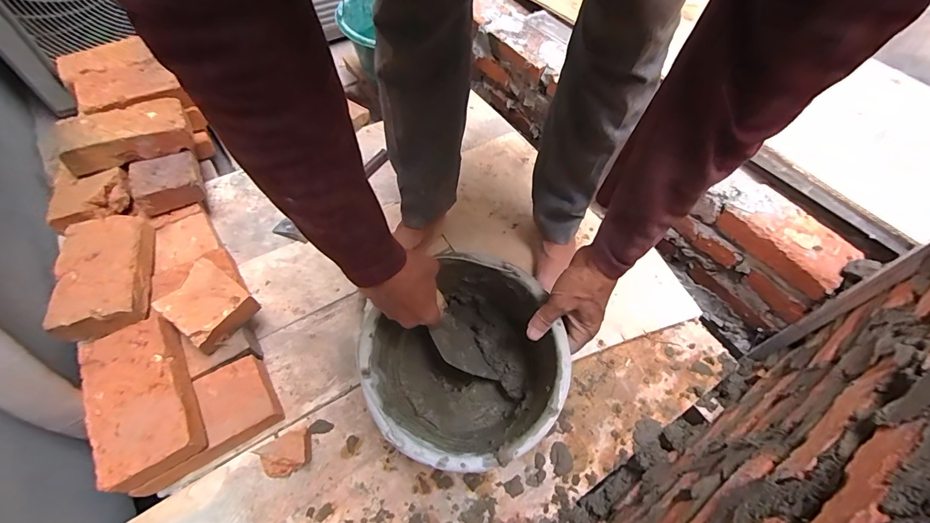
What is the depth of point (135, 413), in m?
0.50
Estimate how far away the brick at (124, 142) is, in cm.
70.7
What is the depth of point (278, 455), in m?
0.53
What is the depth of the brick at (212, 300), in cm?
59.0
